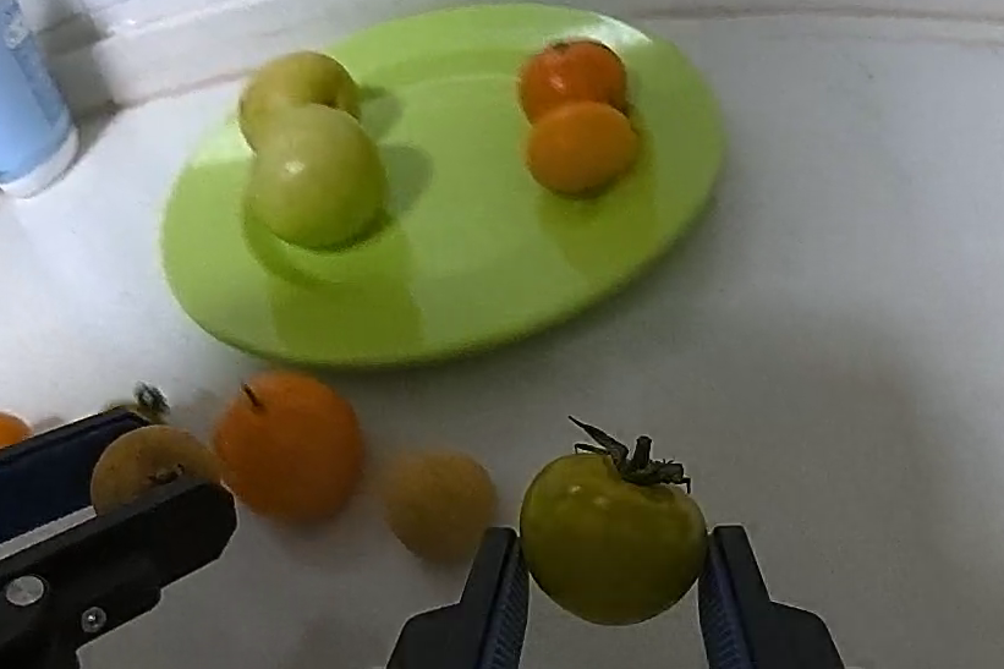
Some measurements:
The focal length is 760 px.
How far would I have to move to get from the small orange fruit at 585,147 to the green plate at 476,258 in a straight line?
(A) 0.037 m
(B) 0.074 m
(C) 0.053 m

C

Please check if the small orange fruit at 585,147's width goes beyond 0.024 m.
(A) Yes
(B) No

A

